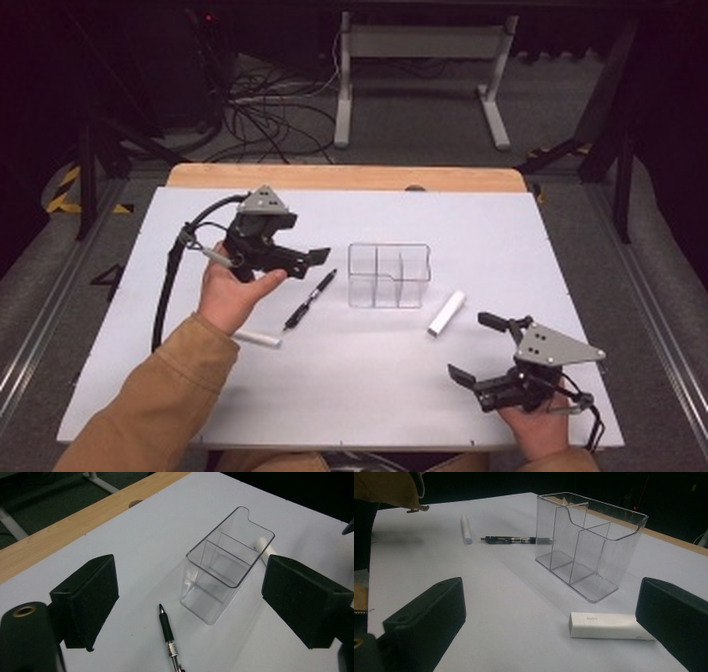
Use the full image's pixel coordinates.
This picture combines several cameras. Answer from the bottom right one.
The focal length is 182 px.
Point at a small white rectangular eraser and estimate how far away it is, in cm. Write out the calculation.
Location: (606, 625)
Endpoints: (612, 638), (613, 614)
Span in pixels = √((613 − 612)² + (638 − 614)²) = 24 px
True span ≈ 2.4 cm
Distance = focal length × true span ÷ span in pixels = 182 × 2.4 ÷ 24 = 18.2 cm
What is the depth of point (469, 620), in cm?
19.8
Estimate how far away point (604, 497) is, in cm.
157.1
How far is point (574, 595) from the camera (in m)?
0.237
